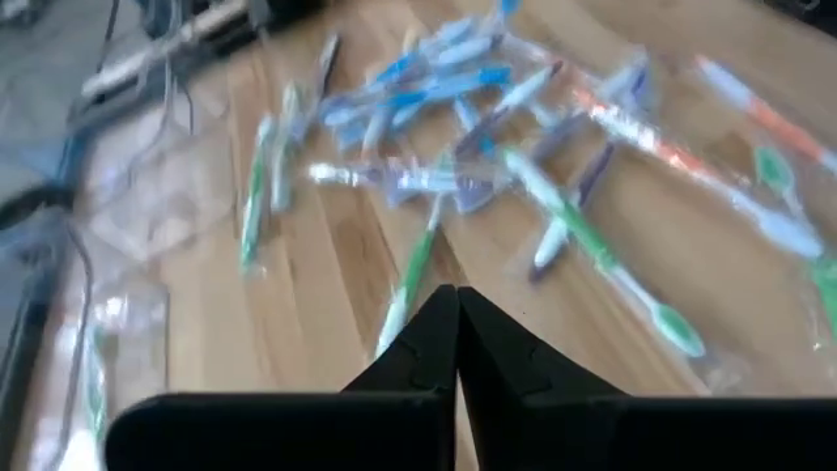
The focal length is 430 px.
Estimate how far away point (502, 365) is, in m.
0.07
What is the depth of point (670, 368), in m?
0.23
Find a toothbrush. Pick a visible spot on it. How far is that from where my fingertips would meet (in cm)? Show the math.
Where the fingertips would meet: at (460, 313), depth ≈ 11.0 cm
Toothbrush: at (670, 322), depth ≈ 24.0 cm
Ahead = object depth − fingertip depth = 24.0 − 11.0 = 13.0 cm
Right of the fingertips ≈ 13.2 cm
Down from the fingertips ≈ 2.9 cm
Distance = √(ahead² + right² + down²) = √(13.0² + 13.2² + 2.9²) = 18.8 cm
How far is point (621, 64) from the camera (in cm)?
36.0
